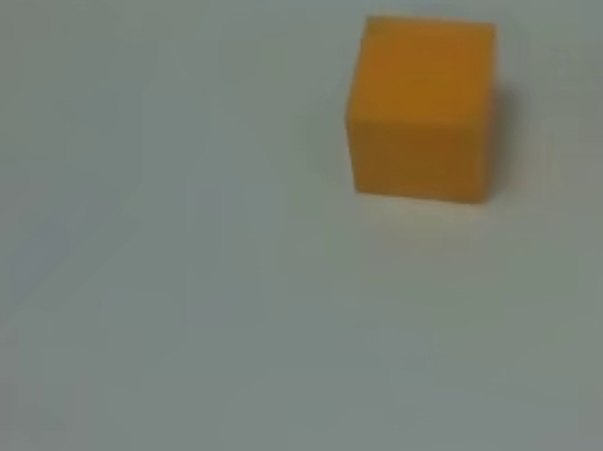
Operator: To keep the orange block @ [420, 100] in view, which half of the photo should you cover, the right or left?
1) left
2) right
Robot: 1
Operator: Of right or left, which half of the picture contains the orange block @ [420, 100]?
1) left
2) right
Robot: 2
